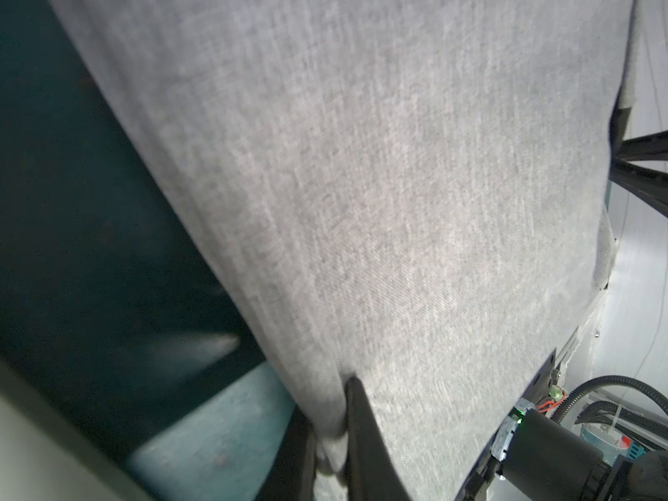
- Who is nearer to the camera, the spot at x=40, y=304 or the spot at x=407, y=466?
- The spot at x=40, y=304.
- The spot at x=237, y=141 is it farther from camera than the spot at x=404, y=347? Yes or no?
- No.
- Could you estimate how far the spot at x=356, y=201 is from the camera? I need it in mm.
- 72 mm.
